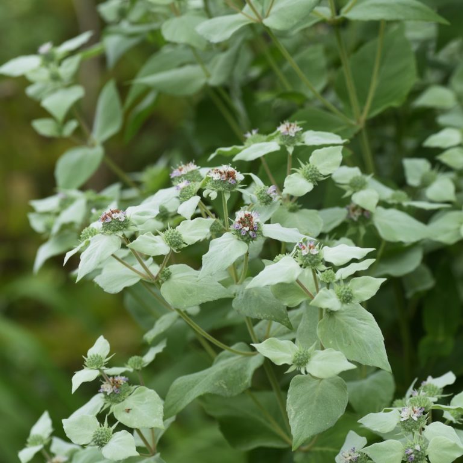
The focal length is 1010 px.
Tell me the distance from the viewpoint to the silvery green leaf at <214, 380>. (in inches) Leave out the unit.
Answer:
16.5
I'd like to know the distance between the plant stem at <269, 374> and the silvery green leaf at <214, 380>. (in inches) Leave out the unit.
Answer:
1.3
